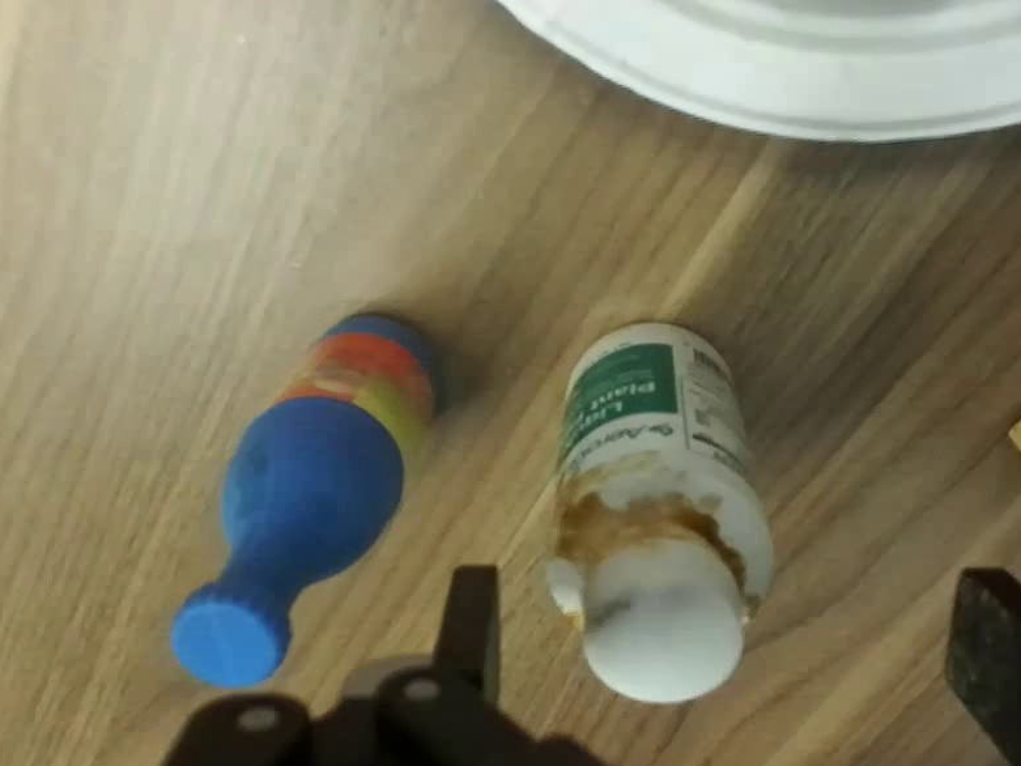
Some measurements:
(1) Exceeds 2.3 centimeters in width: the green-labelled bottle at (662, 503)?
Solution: yes
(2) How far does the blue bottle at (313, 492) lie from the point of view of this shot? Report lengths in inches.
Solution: Looks like 6.7 inches.
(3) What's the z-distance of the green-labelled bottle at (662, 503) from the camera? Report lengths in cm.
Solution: 16.6 centimeters or so.
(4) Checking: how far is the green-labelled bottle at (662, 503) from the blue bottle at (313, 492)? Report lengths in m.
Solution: Roughly 0.062 meters in a straight line.
